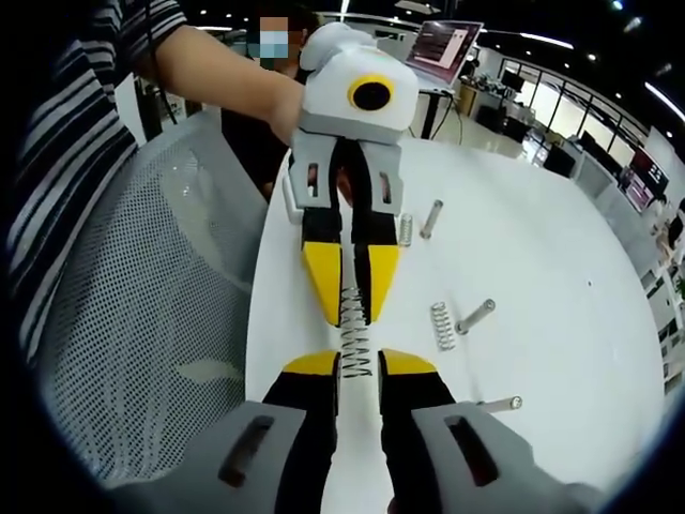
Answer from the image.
In this image, the depth of pixel (260, 316) is roughly 8.2 in.
The camera is separated from pixel (520, 256) by 11.6 in.
In terms of distance to the camera, between pixel (245, 228) and pixel (455, 390) the larger belongs to pixel (245, 228).
As the crow flies, pixel (455, 390) to pixel (167, 252) is 11.7 in.
Of pixel (370, 211) and pixel (532, 310), the shallower in depth is pixel (370, 211).
The distance from pixel (520, 256) to pixel (370, 211) is 12.0 in.
Taking depth into account, pixel (260, 316) and pixel (245, 228) are 4.9 in apart.
The camera is separated from pixel (167, 252) by 6.1 in.
